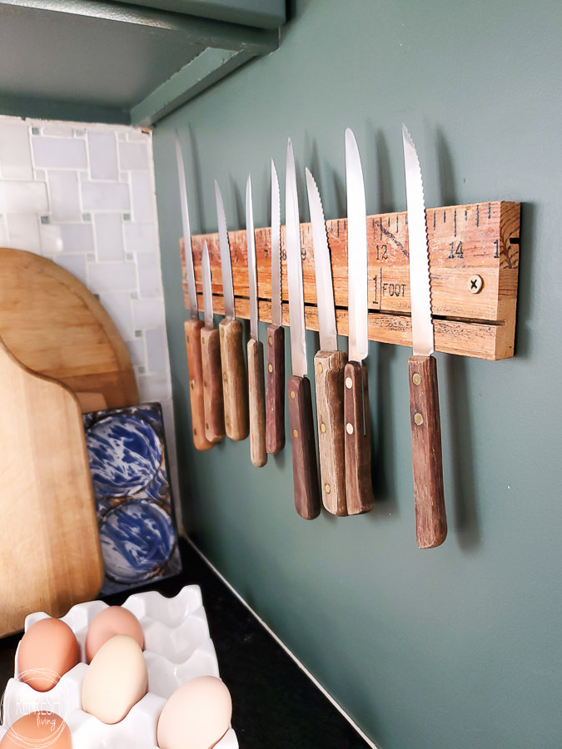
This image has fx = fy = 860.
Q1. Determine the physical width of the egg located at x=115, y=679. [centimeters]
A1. about 4.1 centimeters

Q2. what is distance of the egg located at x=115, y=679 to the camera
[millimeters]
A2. about 558 millimeters

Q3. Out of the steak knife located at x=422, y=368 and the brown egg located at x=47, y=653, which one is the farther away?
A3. the brown egg

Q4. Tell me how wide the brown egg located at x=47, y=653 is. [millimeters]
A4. about 42 millimeters

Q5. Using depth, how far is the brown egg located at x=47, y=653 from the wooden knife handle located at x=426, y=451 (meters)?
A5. about 0.313 meters

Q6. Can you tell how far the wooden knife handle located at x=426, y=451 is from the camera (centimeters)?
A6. about 49.3 centimeters

